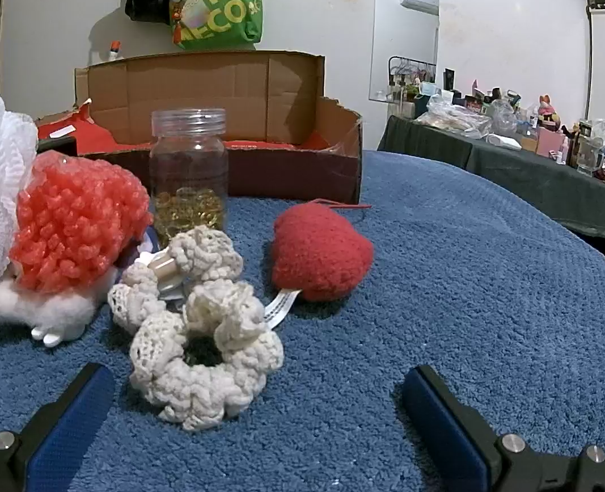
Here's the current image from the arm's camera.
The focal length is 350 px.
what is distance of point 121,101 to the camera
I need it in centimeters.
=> About 43.8 cm from the camera.
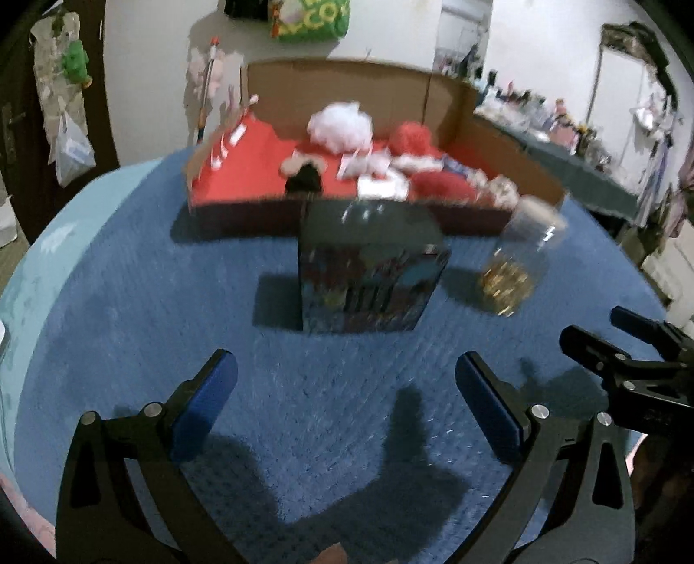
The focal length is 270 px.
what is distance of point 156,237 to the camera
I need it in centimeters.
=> About 20.0 cm from the camera.
